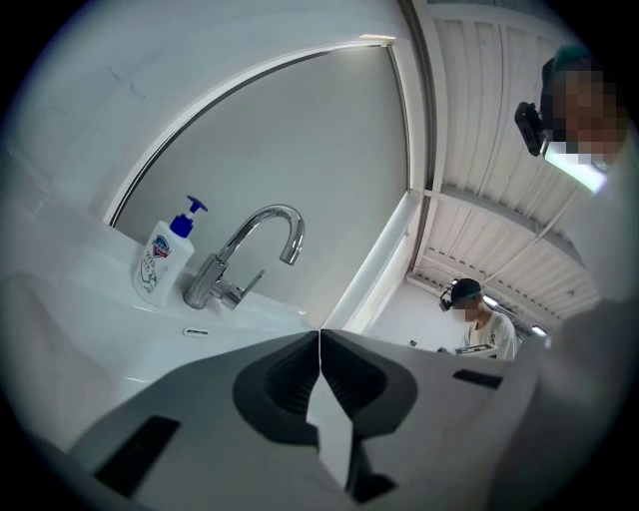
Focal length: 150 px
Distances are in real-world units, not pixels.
The distance of the spot at <364, 321> from the spot at <225, 229> is about 246.7 cm.
As far as I can tell, the spot at <364, 321> is 231.8 cm from the camera.
Measured from the camera, the farther of the spot at <317, 325> and the spot at <252, 212> is the spot at <317, 325>.
Between the spot at <225, 229> and the spot at <273, 260>, the lens is nearest to the spot at <225, 229>.
